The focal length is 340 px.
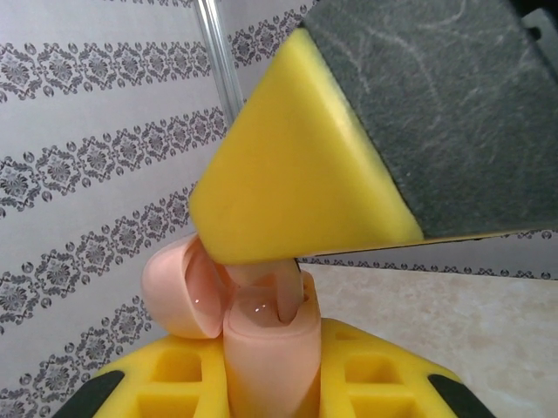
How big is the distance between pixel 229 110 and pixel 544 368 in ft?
2.261

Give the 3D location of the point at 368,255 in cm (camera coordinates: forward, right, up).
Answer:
(75.7, 21.0, -9.7)

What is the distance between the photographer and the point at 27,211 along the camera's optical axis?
1.480 ft

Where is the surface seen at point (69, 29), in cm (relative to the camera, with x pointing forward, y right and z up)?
(50.0, -30.0, 27.0)

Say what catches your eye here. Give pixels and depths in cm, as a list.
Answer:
- pale pink charging case (266, 348): 6.1 cm
- pale pink earbud (286, 296): 7.0 cm

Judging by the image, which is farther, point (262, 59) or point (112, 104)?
point (262, 59)

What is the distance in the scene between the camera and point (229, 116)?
0.771 metres

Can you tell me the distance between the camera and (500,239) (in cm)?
60.7

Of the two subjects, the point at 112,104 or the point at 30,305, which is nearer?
the point at 30,305

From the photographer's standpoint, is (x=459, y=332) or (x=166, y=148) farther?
(x=166, y=148)

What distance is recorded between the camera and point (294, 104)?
0.048 metres

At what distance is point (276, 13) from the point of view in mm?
653

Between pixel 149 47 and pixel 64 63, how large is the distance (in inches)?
6.51

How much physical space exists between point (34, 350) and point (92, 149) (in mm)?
294

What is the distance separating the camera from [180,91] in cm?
67.1

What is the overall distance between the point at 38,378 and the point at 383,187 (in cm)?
57.4

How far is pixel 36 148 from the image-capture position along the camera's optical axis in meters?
0.461

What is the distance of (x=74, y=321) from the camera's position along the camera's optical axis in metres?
0.496
